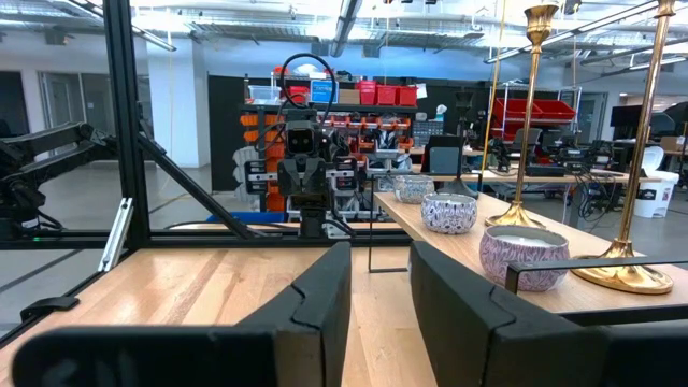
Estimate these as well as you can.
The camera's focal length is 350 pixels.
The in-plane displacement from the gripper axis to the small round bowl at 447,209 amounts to 98 millimetres to the right and 89 millimetres down.
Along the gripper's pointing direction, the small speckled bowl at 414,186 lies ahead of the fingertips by 390 millimetres.
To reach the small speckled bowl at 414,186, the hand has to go right.
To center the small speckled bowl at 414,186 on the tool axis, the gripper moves 90 millimetres to the right and 112 millimetres down.
